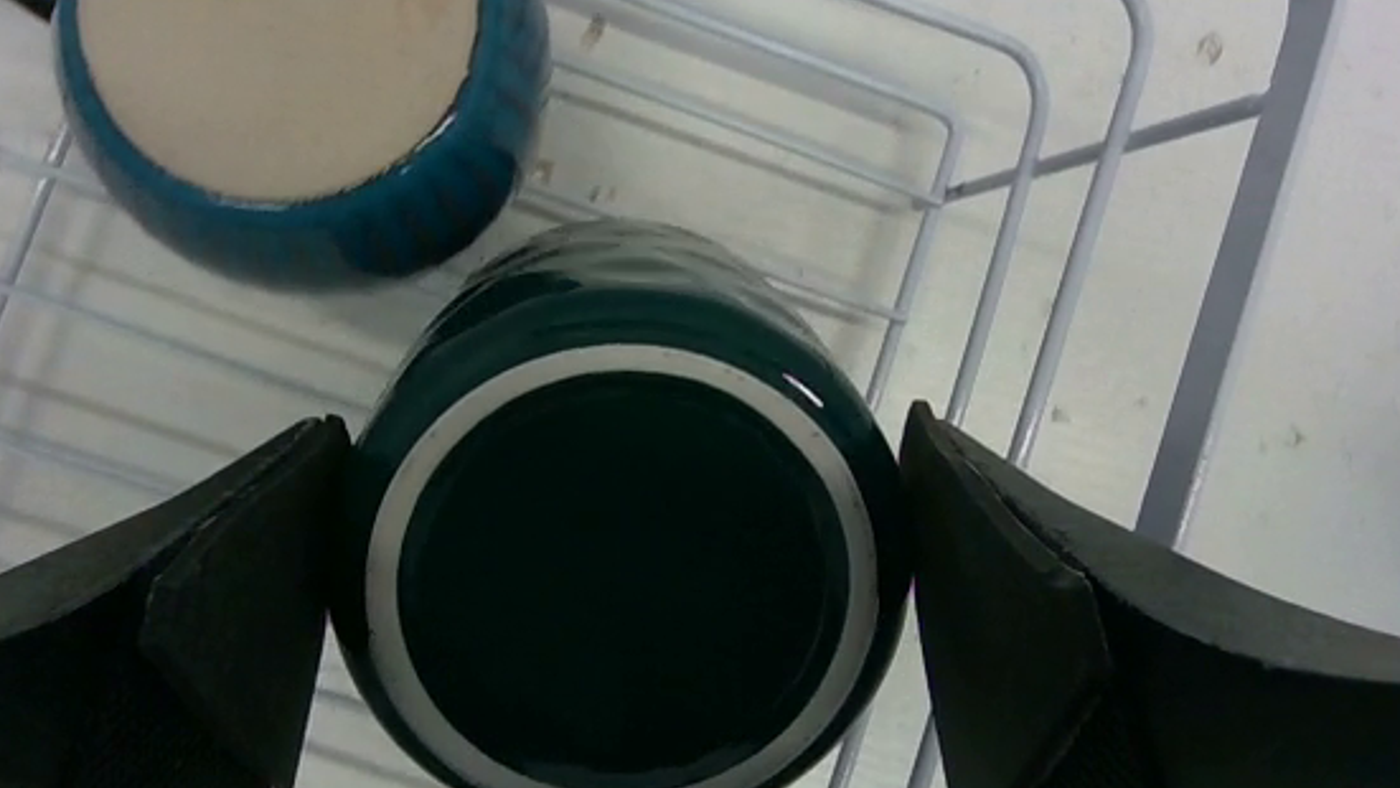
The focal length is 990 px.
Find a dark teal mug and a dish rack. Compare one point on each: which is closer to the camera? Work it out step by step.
Dark teal mug: pixel (623, 563), depth: about 12.8 cm
Dish rack: pixel (872, 41), depth: about 25.1 cm
Compare the depths: 12.8 < 25.1
Closer to the camera: dark teal mug
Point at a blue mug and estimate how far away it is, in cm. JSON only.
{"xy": [290, 3], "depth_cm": 15.5}
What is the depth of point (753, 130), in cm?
24.5
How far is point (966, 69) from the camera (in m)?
0.252
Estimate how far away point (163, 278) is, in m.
0.234
